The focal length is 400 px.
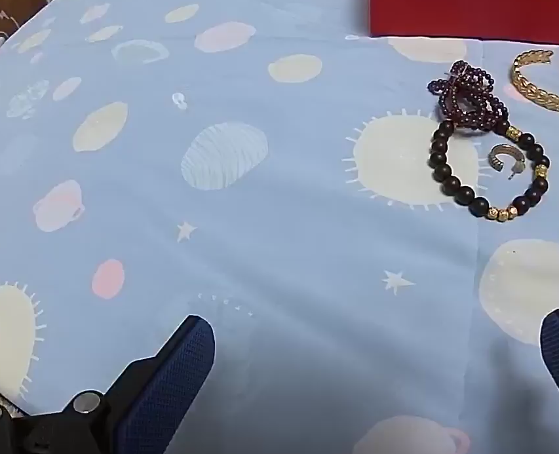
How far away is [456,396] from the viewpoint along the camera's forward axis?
0.12 m

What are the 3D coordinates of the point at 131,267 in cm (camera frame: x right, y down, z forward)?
(-6.8, 1.9, 17.5)

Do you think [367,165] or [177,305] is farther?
[367,165]

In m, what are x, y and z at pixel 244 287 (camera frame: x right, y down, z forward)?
(-0.014, 0.024, 0.159)

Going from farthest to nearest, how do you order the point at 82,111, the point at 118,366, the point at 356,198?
the point at 82,111 → the point at 356,198 → the point at 118,366

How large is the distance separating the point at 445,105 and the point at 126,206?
17.2cm

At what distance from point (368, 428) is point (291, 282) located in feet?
0.20

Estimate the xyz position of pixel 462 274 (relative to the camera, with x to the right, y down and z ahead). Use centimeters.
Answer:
(6.9, 1.9, 14.2)

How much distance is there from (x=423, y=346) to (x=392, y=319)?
15 mm

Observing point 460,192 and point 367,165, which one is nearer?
point 460,192

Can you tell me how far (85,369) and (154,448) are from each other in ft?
0.29

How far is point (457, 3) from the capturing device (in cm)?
21.2

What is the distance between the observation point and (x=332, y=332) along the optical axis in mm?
141

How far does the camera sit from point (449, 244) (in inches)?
5.95

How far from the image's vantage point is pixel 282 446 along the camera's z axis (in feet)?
0.40

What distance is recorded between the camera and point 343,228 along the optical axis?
0.17 meters

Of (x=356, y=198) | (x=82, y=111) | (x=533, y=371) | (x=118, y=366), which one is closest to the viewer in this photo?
(x=533, y=371)

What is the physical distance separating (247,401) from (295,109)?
15.0 centimetres

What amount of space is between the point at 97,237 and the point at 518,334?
0.627ft

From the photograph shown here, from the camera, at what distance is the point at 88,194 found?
209 millimetres

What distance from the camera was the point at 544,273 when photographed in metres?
0.13

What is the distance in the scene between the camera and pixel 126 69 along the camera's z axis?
282mm
